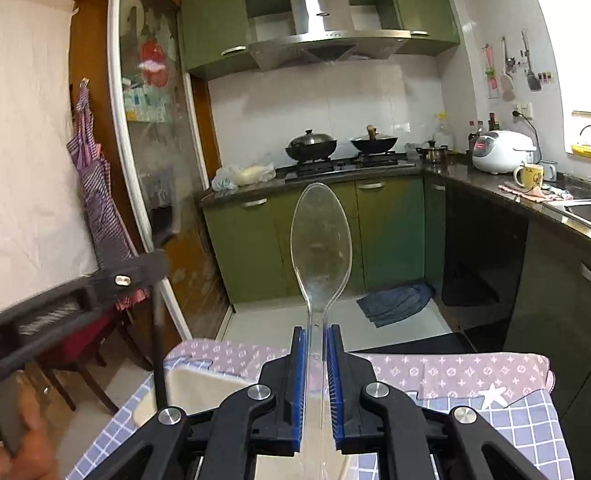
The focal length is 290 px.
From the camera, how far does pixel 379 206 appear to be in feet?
5.051

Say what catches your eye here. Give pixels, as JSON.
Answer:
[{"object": "clear plastic spoon", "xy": [321, 240]}]

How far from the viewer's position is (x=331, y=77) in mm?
1780

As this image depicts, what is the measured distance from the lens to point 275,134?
1.935 metres

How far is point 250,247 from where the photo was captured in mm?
1669

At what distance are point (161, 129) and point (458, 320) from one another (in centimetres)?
176.4

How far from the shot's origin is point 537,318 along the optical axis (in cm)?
59.6

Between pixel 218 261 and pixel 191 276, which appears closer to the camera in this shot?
pixel 191 276

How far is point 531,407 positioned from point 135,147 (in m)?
1.393

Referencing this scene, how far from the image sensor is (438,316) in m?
1.448

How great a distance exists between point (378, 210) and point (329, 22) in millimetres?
1246

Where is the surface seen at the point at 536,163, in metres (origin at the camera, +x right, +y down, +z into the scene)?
(1.125, -0.404, 0.960)

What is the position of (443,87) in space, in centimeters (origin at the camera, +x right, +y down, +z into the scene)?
(106.6, -116.2, 168.9)

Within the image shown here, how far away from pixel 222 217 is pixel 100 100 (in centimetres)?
94.7

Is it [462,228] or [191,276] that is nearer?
[462,228]

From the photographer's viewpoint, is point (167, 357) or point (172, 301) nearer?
point (167, 357)

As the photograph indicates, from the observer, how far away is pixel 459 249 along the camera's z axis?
1.155 meters

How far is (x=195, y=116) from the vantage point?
1.644 m
